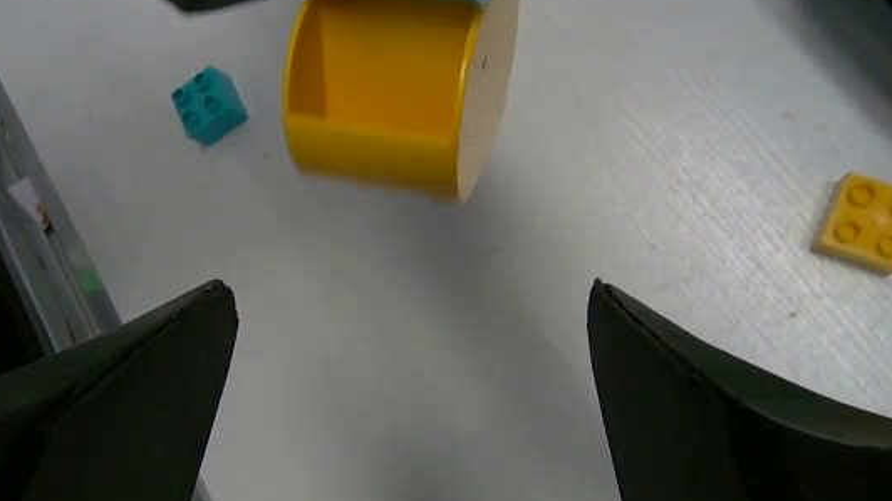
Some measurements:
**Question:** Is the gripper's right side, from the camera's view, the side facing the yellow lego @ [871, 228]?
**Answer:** yes

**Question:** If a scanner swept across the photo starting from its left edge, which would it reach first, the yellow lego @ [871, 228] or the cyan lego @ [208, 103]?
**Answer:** the cyan lego

